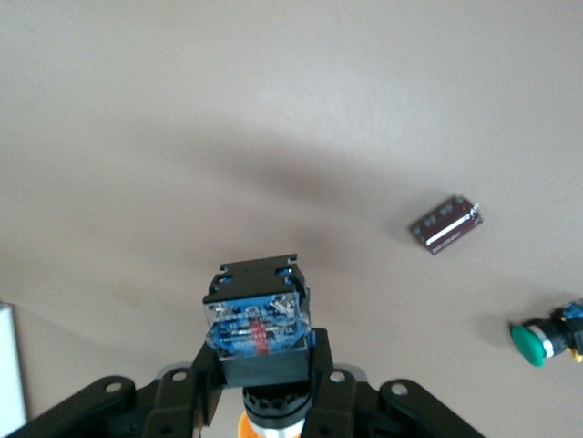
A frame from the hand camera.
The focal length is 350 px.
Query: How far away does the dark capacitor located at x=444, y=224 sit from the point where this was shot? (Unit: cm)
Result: About 29.8 cm.
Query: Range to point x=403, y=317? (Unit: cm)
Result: Depth: 34.6 cm.
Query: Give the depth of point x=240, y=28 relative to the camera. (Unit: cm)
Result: Its depth is about 29.6 cm.
